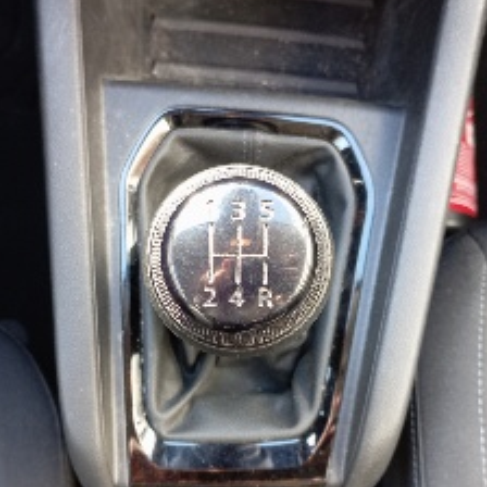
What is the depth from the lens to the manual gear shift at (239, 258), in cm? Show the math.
Edges: (239, 163), (239, 353)
Real span parallel to the image plane ~ 6.6 cm
Span in the image = 353 - 163 = 190 px
Focal length ~ 730 px
Depth = focal length * real span / span in the image = 730 * 6.6 / 190 = 25.4 cm
